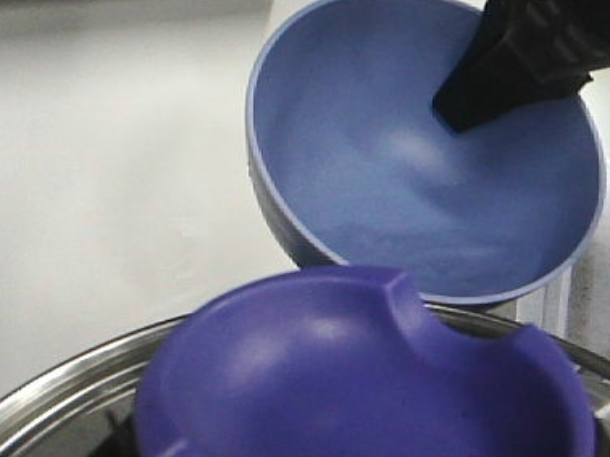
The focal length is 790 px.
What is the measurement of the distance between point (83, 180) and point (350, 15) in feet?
0.814

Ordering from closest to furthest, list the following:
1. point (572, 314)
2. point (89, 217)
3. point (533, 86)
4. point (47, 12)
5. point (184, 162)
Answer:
1. point (533, 86)
2. point (47, 12)
3. point (89, 217)
4. point (184, 162)
5. point (572, 314)

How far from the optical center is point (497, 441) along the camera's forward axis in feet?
0.349

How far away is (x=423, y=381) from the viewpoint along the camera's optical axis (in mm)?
115

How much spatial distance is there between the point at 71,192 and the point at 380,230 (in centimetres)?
25.1

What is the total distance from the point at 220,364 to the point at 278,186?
0.214 m

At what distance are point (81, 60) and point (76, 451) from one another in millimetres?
431

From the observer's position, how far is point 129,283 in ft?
1.848

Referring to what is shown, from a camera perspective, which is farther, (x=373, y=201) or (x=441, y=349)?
(x=373, y=201)

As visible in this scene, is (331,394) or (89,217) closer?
(331,394)

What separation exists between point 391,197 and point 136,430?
0.853ft

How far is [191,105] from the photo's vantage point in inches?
21.91

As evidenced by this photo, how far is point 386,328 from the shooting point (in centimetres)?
12.0

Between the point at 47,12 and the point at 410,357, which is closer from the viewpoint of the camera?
the point at 410,357

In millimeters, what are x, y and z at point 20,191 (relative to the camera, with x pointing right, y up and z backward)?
(-168, 22, -490)

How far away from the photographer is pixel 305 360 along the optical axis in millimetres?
118

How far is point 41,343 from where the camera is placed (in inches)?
20.81

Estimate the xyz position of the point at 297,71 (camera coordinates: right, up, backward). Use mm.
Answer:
(-3, 65, -331)

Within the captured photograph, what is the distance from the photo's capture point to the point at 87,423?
10.2 centimetres

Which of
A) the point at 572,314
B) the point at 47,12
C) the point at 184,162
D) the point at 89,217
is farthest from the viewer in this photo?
the point at 572,314

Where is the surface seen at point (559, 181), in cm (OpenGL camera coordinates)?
(10.9, 2.0, -33.4)

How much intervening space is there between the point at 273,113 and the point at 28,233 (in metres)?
0.239

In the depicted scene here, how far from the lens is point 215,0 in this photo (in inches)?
21.57
